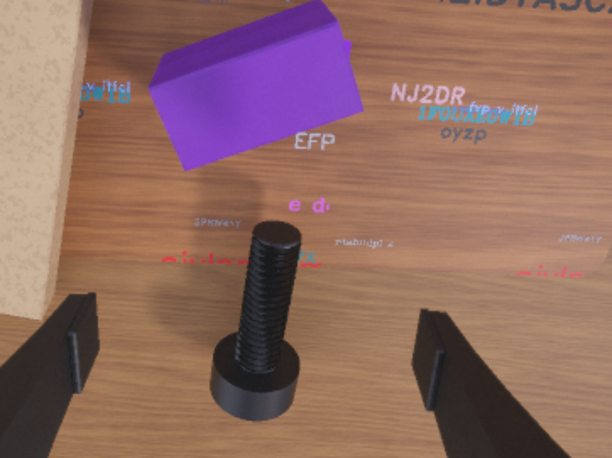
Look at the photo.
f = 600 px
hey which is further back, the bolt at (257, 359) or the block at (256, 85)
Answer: bolt
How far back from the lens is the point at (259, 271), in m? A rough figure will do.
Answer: 0.23
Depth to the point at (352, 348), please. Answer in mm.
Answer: 292
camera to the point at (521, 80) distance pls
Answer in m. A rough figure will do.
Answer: 0.23
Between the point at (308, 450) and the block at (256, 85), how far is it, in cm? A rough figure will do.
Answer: 22
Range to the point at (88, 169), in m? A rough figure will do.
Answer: 0.23
